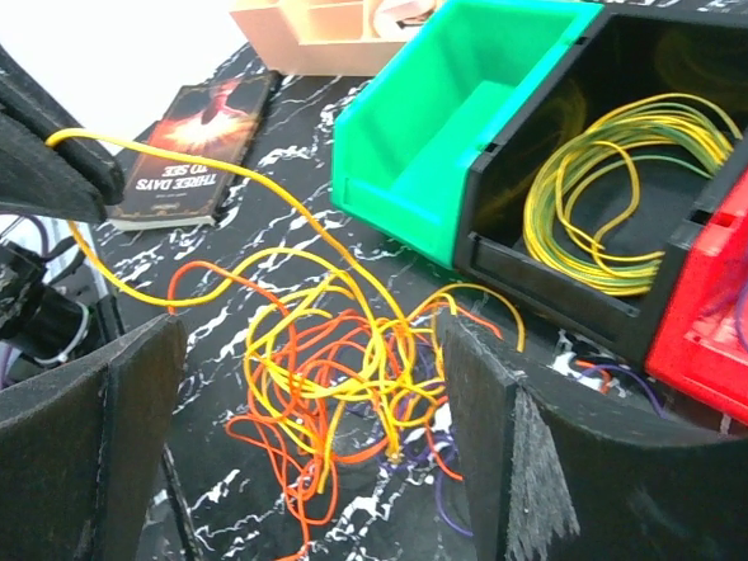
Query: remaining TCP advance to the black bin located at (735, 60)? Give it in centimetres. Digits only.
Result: 18.6
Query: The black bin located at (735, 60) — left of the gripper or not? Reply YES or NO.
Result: NO
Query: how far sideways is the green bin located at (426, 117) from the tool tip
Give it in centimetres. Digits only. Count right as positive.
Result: 8.0
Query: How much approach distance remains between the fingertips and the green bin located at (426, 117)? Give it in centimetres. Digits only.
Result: 28.3
